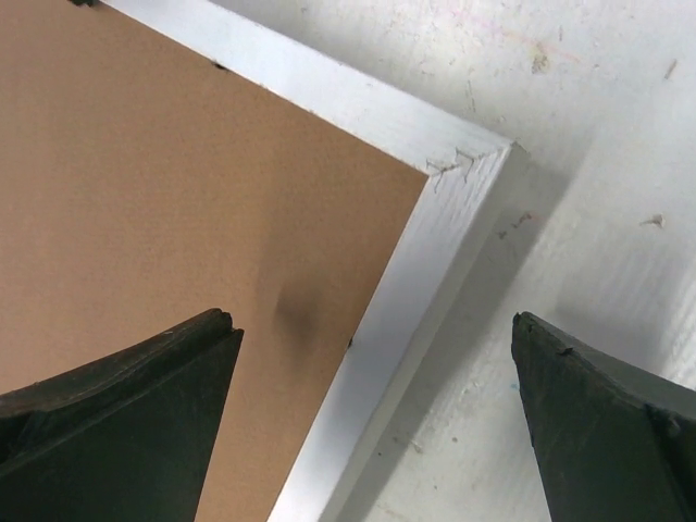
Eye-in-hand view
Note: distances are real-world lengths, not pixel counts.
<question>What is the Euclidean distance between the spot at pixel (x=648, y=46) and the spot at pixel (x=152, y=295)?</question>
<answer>around 8.2 inches</answer>
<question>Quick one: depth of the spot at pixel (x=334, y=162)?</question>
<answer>around 5.9 inches</answer>
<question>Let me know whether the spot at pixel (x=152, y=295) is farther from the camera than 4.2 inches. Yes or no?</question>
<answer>yes</answer>
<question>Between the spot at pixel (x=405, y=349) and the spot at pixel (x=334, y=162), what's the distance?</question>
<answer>around 2.5 inches</answer>
